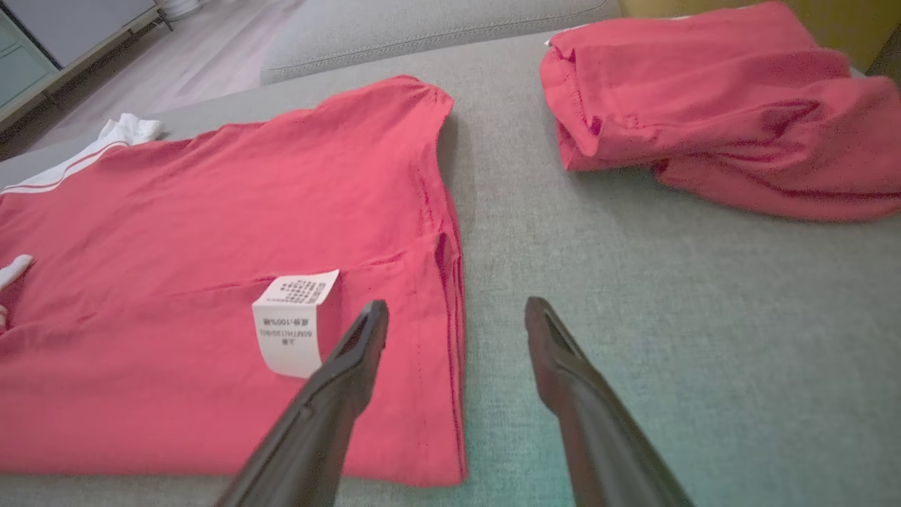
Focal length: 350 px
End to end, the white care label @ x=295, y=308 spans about 4.4 cm.
